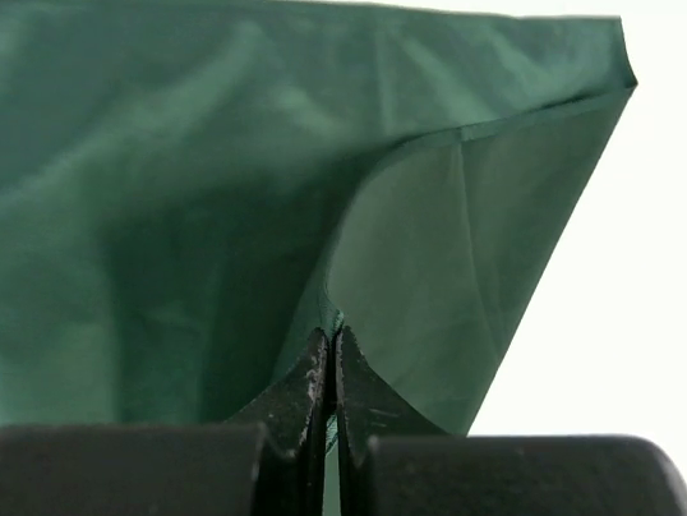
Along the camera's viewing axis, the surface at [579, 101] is 36.9cm out.
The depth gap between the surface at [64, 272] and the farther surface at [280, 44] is 4.4cm.
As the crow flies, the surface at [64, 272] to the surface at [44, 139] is 5.2cm.
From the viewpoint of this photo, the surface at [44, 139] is 19.1cm away.
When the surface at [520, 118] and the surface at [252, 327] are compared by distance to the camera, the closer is the surface at [252, 327].
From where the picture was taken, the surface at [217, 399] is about 24.6cm away.
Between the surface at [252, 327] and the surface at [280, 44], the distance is 14.0cm.
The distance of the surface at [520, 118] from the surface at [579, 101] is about 6.7cm.
